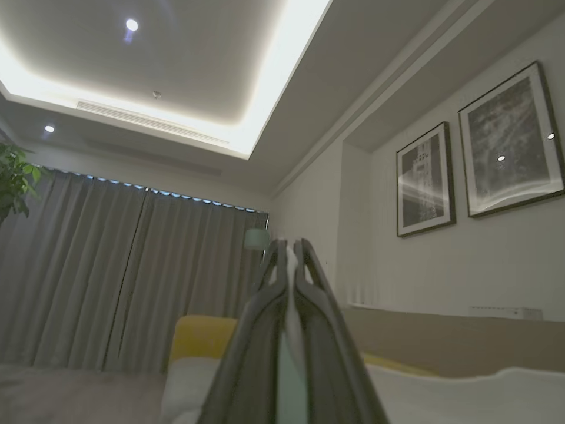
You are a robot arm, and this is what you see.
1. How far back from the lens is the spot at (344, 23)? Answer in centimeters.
162.4 cm
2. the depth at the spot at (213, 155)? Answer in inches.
126.1 in
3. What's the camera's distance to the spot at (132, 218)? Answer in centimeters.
336.7 cm
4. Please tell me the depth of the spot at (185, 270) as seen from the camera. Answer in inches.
133.9 in
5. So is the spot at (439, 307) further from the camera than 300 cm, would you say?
no
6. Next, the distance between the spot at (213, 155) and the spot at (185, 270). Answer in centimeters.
138.6 cm
